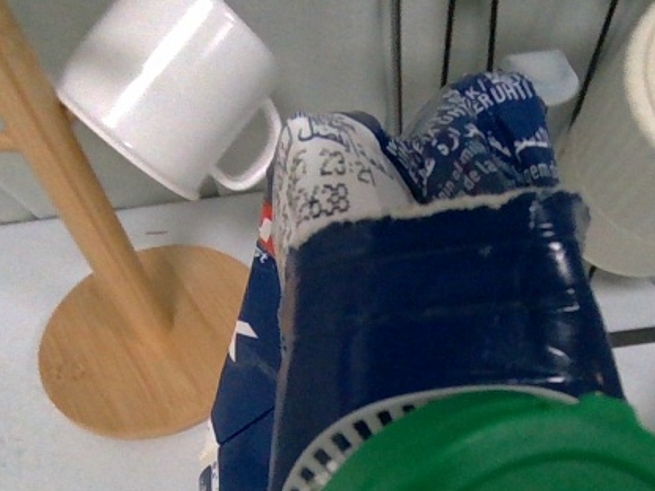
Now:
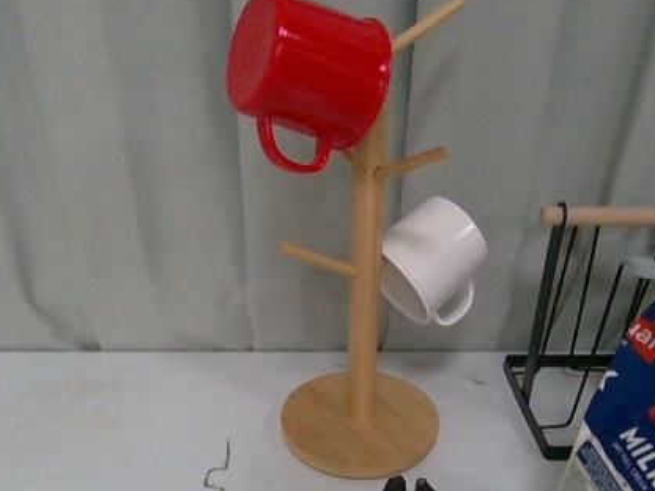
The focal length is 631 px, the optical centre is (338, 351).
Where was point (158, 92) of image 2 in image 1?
out of view
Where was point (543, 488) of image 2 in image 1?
hidden
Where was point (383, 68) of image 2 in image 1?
out of view
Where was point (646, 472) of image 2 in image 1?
out of view
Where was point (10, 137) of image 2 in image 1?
out of view
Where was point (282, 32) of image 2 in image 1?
out of view
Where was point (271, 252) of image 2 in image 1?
out of view
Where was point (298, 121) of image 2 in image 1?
out of view
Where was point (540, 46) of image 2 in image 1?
out of view
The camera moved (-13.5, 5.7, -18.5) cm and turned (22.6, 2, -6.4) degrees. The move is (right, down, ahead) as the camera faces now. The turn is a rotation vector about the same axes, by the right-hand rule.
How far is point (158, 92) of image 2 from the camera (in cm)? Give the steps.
In image 1: out of view, so can't triangulate
Depth by eye ~ 44.5 cm
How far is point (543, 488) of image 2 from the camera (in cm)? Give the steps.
In image 1: hidden, so can't triangulate
Depth by eye ~ 45.9 cm
